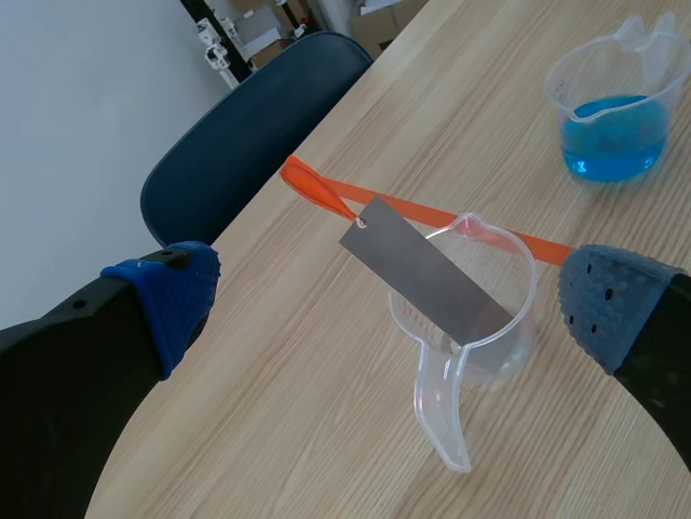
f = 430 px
the surface at (297, 484) z distance from camera	331 mm
depth to the surface at (523, 285)	341 mm
farther one between the surface at (110, 502) and the surface at (649, 347)	The surface at (110, 502)
the surface at (289, 127) observed depth	678 mm
the surface at (367, 323) vs the surface at (664, 363) farther	The surface at (367, 323)
